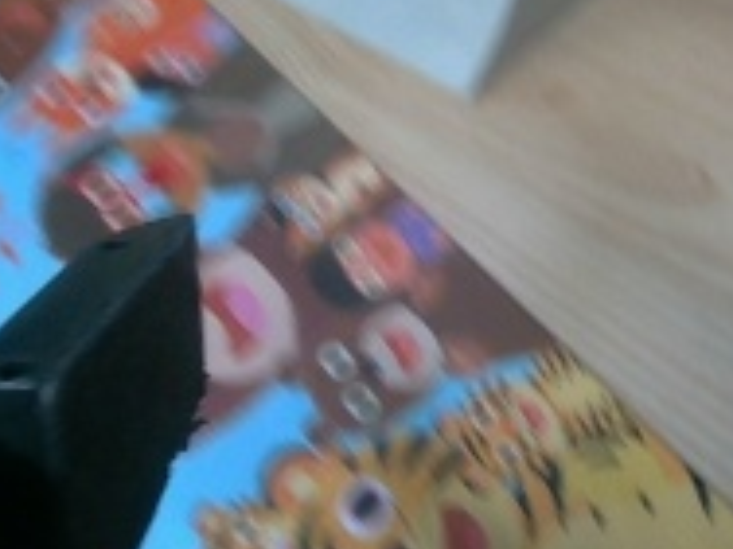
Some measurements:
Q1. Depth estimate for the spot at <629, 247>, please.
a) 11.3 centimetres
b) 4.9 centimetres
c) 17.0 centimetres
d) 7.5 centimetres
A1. c

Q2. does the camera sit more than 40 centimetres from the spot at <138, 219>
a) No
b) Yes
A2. a

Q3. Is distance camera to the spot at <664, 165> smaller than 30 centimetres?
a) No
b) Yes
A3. b

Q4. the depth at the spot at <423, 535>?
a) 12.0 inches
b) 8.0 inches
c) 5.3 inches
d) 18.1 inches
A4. c

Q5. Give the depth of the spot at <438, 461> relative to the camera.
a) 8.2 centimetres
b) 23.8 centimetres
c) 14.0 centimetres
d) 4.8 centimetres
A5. c

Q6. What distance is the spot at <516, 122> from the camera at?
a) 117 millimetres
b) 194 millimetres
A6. b

